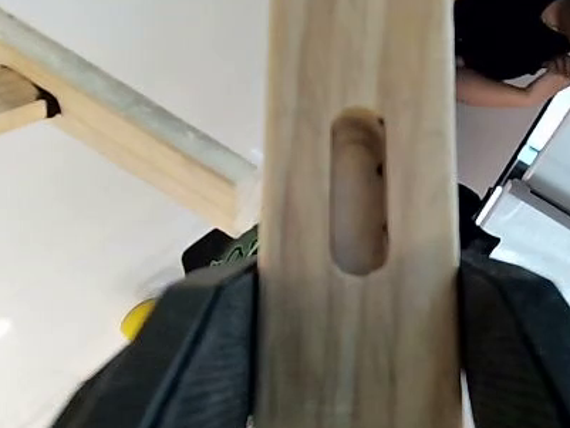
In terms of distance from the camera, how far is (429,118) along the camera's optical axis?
9.2cm

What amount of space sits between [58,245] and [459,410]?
1.546 ft

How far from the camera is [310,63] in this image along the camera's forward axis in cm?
9.8

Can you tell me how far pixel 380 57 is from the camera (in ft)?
0.316

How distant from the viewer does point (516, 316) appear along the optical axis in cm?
5.9

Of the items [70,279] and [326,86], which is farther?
[70,279]

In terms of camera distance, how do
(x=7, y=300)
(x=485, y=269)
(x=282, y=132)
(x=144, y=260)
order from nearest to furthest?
(x=485, y=269)
(x=282, y=132)
(x=7, y=300)
(x=144, y=260)

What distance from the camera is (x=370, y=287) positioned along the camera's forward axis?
8.3cm

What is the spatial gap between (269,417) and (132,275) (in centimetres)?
55.4

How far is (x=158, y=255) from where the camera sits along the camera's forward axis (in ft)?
2.018

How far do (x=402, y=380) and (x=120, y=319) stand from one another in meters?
0.620

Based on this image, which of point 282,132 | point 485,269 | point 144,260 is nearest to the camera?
point 485,269

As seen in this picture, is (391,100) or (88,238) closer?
(391,100)

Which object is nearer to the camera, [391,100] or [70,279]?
[391,100]

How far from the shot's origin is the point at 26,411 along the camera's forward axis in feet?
1.916

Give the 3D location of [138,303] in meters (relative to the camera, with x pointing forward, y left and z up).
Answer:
(0.646, 0.207, -0.130)

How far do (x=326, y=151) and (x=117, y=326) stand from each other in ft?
2.034

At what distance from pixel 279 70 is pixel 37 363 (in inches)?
22.79

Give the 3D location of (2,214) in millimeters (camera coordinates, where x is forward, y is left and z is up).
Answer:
(405, 236, -2)

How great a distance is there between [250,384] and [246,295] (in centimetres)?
1.8

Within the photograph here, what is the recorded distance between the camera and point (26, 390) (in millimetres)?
565

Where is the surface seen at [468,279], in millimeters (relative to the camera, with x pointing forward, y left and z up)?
(78, -35, -12)

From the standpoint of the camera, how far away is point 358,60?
0.318ft
